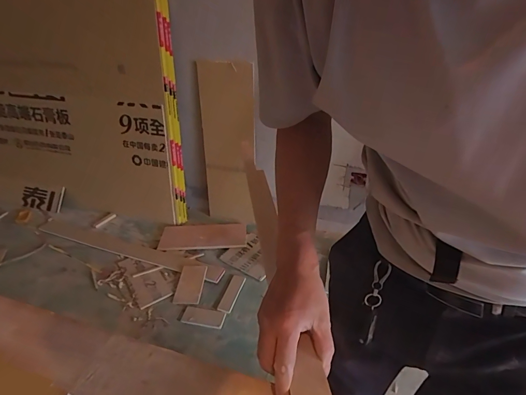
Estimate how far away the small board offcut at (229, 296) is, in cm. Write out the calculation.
Endpoints: (240, 275), (222, 312)
Real size ≈ 18.3 cm
Size in the image = √((240 - 222)² + (312 - 275)²) = 41 px
Focal length ≈ 330 px
Depth = focal length × real size / size in the image = 330 × 18.3 / 41 = 147.3 cm
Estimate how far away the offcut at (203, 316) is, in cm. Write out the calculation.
Endpoints: (183, 313), (224, 320)
Real size ≈ 17.4 cm
Size in the image = √((224 - 183)² + (320 - 313)²) = 42 px
Depth = focal length × real size / size in the image = 330 × 17.4 / 42 = 136.7 cm
